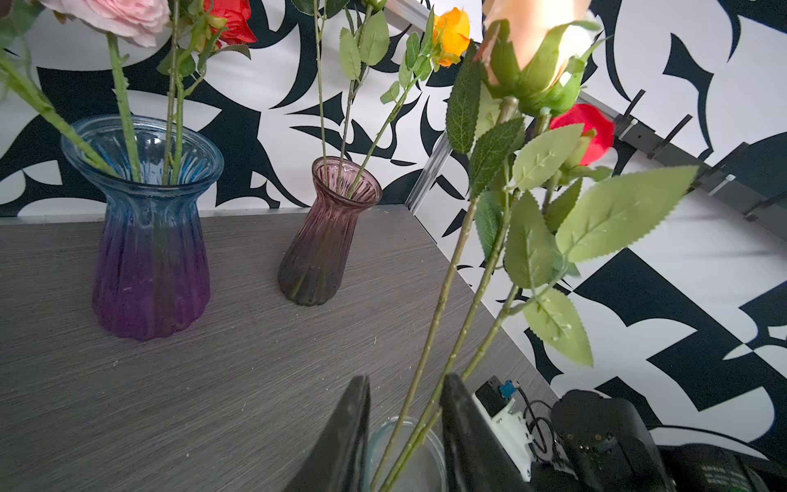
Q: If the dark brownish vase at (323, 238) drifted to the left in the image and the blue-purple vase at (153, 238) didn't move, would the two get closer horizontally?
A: yes
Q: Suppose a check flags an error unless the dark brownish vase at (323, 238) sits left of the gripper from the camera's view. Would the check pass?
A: yes
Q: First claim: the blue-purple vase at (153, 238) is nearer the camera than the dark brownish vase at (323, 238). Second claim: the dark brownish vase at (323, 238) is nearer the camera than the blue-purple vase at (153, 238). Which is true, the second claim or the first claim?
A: the first claim
